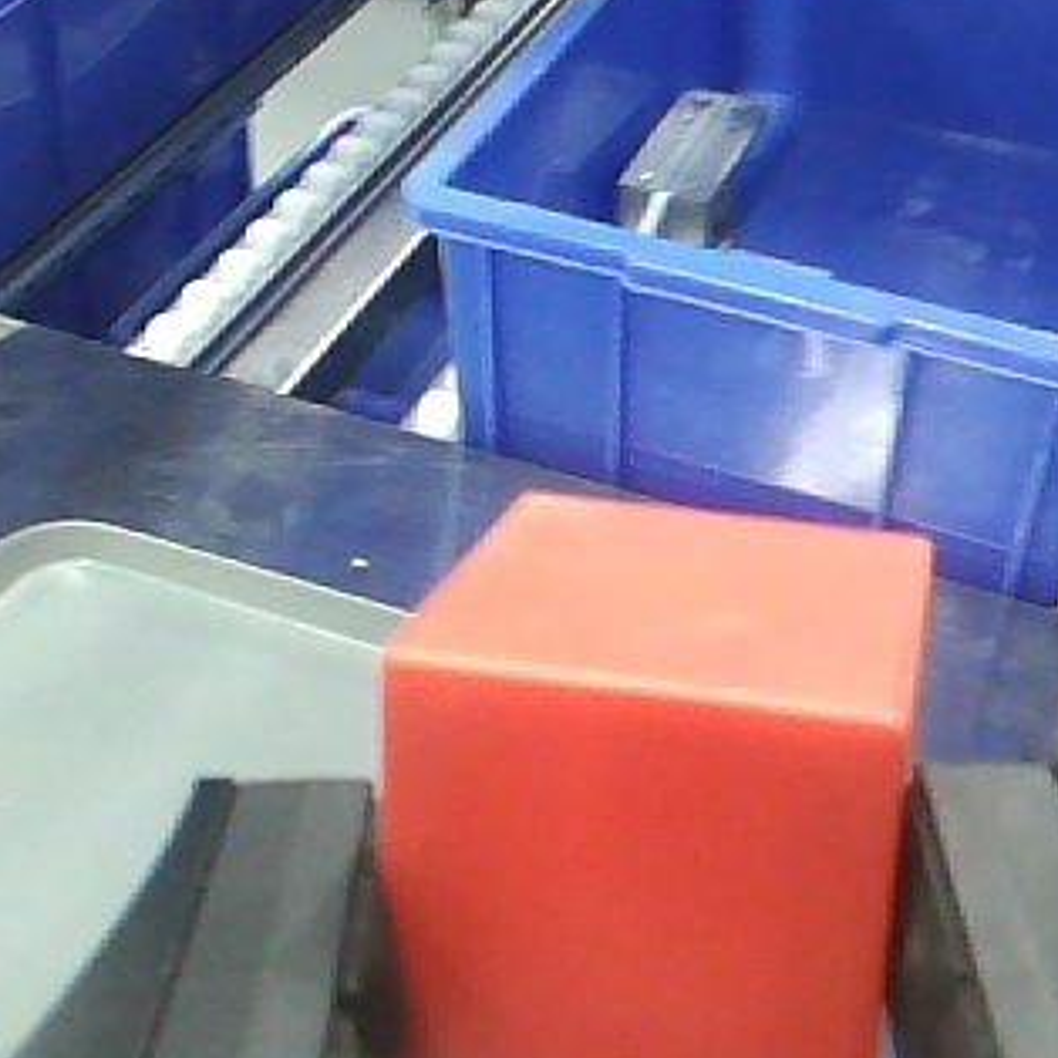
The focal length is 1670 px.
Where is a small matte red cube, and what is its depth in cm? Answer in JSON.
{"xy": [651, 709], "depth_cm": 10.5}
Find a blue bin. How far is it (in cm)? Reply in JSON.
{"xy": [945, 325], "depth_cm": 67.7}
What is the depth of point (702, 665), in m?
0.109
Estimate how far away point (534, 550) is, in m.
0.130
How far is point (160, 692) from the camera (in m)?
0.656
